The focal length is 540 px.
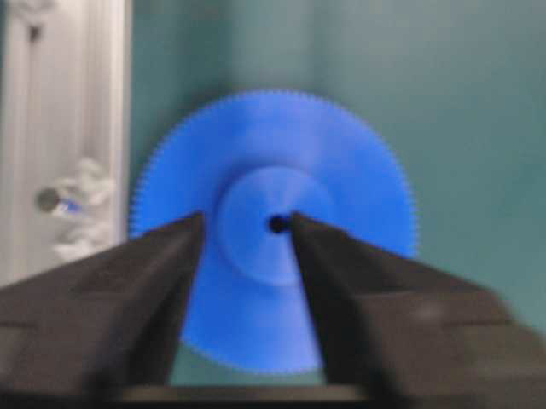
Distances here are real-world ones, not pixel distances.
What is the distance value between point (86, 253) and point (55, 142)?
0.06m

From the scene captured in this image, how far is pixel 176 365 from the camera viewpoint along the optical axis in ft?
0.96

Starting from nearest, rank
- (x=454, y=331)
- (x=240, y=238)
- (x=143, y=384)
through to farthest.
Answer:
(x=454, y=331)
(x=143, y=384)
(x=240, y=238)

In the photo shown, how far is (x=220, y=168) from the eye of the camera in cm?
28.4

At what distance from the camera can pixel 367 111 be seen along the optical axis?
320mm

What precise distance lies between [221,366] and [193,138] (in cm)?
12.4

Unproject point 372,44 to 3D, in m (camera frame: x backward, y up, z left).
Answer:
(-0.327, 0.094, -0.066)

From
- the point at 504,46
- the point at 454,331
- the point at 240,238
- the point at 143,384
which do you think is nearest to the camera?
the point at 454,331

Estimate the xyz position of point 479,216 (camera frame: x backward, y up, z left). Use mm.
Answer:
(-312, -9, -125)

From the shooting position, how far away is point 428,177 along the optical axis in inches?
12.40

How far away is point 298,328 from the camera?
0.28 metres

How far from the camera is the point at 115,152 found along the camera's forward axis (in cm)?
30.1

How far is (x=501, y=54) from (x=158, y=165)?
0.715 ft

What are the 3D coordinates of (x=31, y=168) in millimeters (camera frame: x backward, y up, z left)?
(-279, 17, 119)

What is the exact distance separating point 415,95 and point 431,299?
0.824ft

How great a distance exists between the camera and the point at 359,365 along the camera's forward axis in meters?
0.10

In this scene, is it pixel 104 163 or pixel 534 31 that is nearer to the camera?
pixel 104 163

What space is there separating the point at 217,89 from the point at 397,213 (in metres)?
0.12

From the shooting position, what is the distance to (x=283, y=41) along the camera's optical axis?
0.32m

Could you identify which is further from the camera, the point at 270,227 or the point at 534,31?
the point at 534,31

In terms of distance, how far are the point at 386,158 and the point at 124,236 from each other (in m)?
0.15

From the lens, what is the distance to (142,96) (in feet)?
1.03
